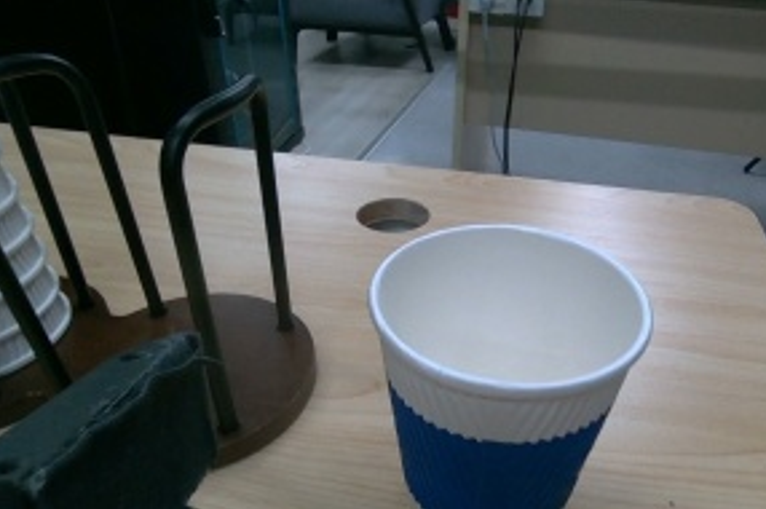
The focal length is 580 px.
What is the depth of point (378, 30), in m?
3.051
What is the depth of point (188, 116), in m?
0.163
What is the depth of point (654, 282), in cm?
34.1
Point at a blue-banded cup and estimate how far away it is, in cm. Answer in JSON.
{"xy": [507, 387], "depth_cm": 13.5}
